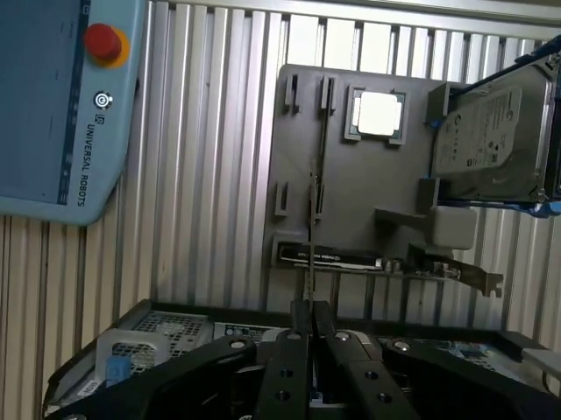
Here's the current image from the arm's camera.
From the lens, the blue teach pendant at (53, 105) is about 33 centimetres away.
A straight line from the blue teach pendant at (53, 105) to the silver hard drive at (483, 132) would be 39 centimetres long.
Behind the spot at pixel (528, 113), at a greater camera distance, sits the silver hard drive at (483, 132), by 5 centimetres.
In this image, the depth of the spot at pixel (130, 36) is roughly 32 centimetres.
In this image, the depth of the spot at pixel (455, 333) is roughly 37 centimetres.
